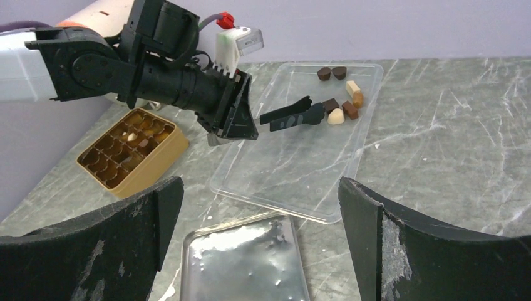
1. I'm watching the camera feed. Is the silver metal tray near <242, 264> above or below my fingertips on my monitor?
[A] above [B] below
B
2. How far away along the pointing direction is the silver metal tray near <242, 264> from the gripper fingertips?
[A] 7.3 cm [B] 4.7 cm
B
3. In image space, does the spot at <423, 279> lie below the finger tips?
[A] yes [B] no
A
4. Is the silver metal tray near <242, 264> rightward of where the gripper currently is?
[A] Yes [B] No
B
